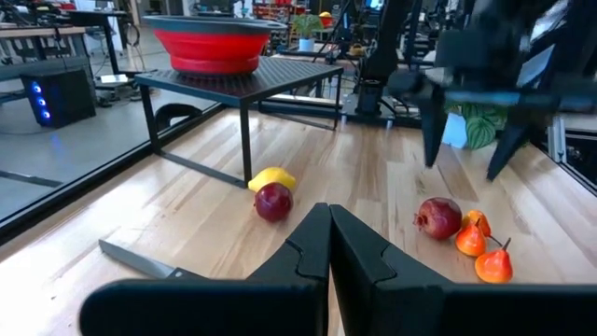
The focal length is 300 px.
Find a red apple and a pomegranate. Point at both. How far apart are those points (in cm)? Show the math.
Red apple: pixel (274, 195), depth ~ 36.9 cm
Pomegranate: pixel (438, 218), depth ~ 34.9 cm
Offset in the image plane ~ 19.4 cm
Depth offset = 36.9 - 34.9 = 2.0 cm
Distance = sqrt(offset in the image plane**2 + depth offset**2) = sqrt(19.4**2 + 2.0**2) = 19.5 cm
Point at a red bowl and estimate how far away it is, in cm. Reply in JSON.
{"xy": [212, 45], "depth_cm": 42.1}
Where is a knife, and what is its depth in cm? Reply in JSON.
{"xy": [140, 262], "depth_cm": 30.5}
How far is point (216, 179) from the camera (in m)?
0.473
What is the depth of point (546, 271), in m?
0.324
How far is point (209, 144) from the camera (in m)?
0.601
